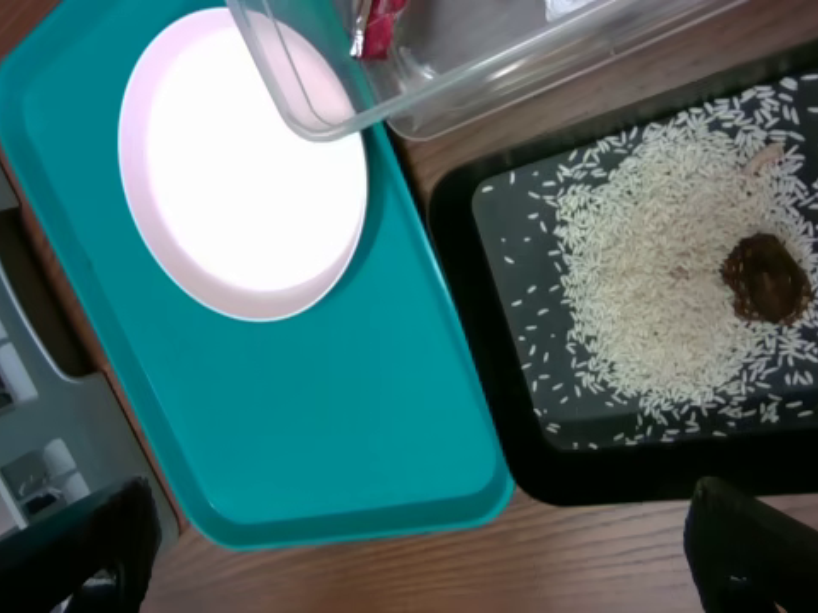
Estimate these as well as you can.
Operator: what correction lines the end effector up with the red wrapper @ (380, 36)? horizontal and vertical
[mm]
Robot: 19 millimetres left, 78 millimetres up
Operator: Give me the range from the camera to the red wrapper @ (380, 36). [mm]
Robot: approx. 255 millimetres
